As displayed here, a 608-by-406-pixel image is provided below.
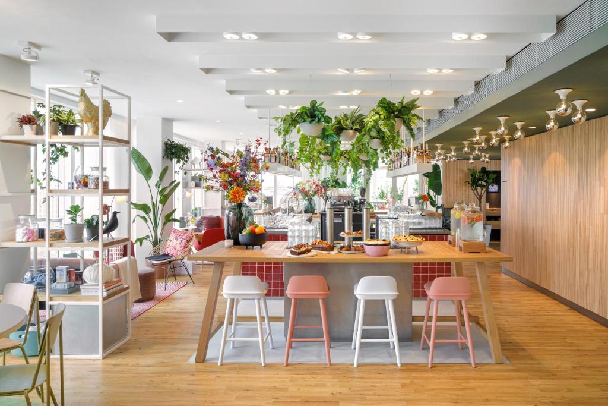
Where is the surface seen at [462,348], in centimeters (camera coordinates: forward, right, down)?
(429, 149, 137)

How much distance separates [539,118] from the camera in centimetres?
561

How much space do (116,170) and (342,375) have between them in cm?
651

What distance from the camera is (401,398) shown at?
3.29m

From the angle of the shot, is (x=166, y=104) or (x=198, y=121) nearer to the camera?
(x=166, y=104)

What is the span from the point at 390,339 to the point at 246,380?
128 centimetres

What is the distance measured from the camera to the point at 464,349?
427 centimetres

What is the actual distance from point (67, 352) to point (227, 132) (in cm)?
789

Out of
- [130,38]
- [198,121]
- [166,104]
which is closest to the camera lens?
[130,38]

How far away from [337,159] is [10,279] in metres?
4.21

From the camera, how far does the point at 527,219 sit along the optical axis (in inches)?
291

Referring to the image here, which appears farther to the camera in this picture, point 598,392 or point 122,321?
point 122,321

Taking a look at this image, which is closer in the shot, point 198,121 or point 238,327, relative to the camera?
point 238,327

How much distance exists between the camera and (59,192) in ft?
13.3

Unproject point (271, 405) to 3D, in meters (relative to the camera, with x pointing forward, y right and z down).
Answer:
(3.21, -0.23, 1.42)

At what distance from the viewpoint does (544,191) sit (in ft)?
22.4

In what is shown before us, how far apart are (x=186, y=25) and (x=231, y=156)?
1221 millimetres

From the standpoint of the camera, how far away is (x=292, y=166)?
28.3 feet

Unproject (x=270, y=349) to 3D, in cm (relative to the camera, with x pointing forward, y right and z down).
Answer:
(428, -31, 137)

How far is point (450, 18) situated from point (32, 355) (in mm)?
4607

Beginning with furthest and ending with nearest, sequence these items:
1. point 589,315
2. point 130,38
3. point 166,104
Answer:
1. point 166,104
2. point 589,315
3. point 130,38

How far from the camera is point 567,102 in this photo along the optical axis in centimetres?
385

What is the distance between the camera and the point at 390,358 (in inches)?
159
